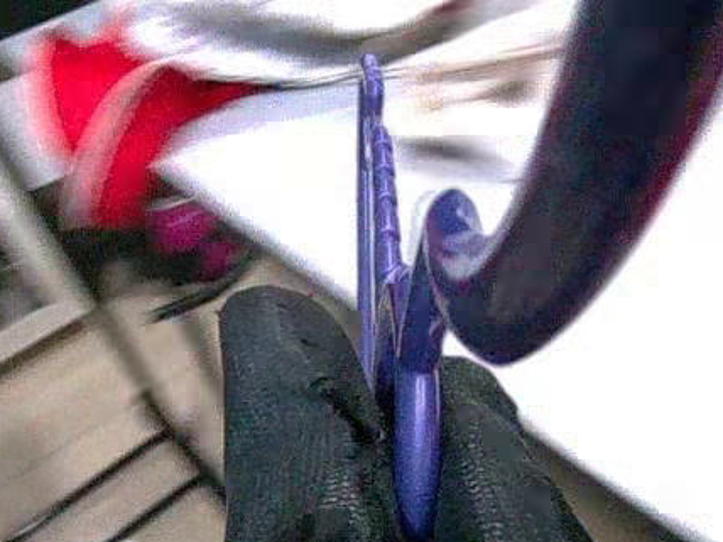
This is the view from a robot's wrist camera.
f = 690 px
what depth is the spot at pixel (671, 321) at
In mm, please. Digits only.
195
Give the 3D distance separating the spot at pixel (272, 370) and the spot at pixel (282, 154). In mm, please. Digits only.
284
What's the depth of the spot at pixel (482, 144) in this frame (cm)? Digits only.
28.1
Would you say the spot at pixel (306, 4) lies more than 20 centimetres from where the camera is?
Yes.
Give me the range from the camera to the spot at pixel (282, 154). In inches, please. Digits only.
13.6
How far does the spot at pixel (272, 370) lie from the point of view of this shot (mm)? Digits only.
70
